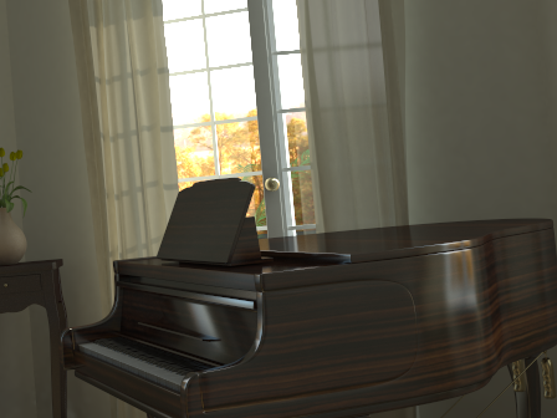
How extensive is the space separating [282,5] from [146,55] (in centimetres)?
73

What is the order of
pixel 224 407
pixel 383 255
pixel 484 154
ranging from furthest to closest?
pixel 484 154 > pixel 383 255 > pixel 224 407

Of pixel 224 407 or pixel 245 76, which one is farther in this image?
pixel 245 76

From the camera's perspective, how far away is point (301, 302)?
3114mm

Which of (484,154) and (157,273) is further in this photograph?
(484,154)

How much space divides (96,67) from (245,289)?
2697 millimetres

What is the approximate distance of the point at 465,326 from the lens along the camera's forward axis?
3.39 m

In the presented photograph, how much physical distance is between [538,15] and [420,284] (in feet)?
6.98

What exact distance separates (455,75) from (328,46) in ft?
1.95

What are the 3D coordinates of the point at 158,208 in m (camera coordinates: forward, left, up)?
(5.54, 0.60, 0.00)

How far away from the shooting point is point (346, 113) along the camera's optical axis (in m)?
5.10

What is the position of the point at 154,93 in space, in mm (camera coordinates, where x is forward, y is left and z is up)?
(5513, 624, 580)

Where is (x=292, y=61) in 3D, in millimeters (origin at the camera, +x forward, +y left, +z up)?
(5478, -71, 734)

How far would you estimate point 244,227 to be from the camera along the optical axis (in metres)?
3.50

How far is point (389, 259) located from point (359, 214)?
6.20ft

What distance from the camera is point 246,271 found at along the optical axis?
325 cm

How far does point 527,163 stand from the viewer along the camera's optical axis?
16.5ft

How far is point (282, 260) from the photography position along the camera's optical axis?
3605mm

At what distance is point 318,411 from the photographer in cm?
313

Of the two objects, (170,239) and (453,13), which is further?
(453,13)

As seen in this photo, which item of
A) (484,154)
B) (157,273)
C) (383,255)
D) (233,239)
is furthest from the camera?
(484,154)

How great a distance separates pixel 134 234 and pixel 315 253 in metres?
2.30

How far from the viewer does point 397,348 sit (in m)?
3.23
